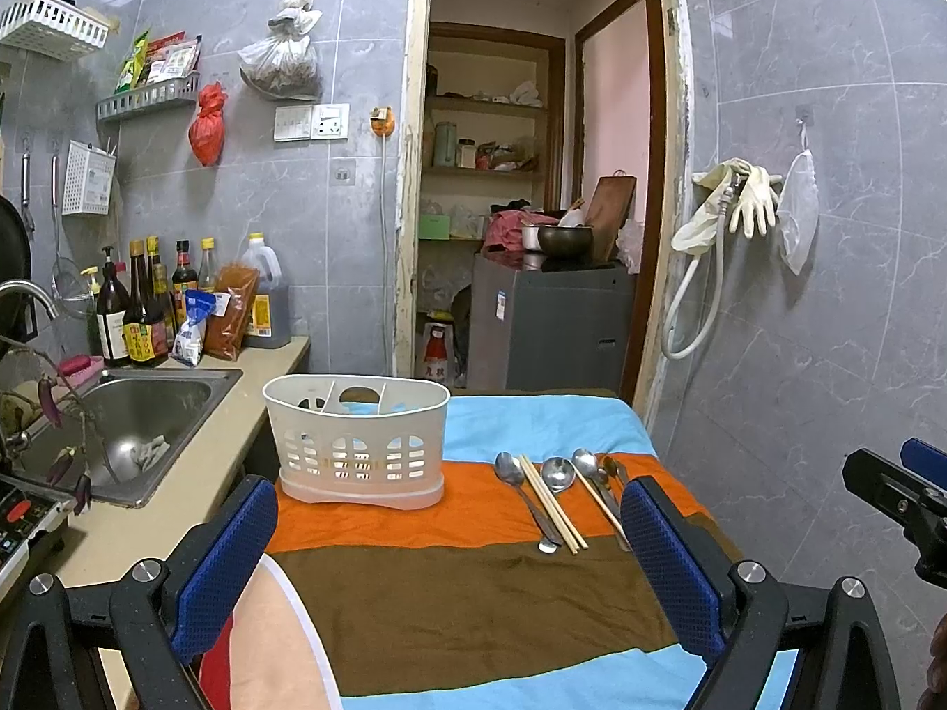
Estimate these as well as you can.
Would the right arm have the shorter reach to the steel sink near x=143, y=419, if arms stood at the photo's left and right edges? no
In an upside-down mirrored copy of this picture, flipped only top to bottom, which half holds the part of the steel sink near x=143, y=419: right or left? left
